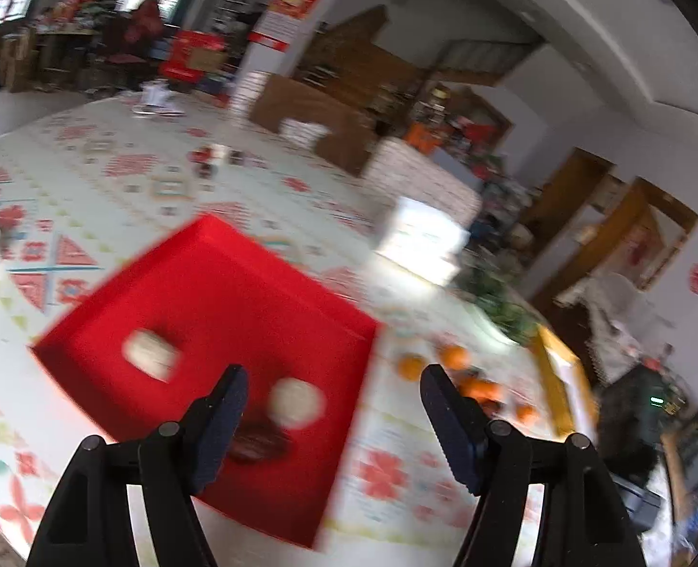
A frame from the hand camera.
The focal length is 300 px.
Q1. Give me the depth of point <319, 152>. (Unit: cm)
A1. 86.7 cm.

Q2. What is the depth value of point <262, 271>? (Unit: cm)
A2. 30.7 cm.

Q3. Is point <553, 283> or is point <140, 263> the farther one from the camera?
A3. Point <553, 283>.

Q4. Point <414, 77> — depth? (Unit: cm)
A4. 330.2 cm.

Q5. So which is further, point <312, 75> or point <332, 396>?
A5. Point <312, 75>.

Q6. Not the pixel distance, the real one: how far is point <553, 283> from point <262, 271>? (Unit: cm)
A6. 304.5 cm.

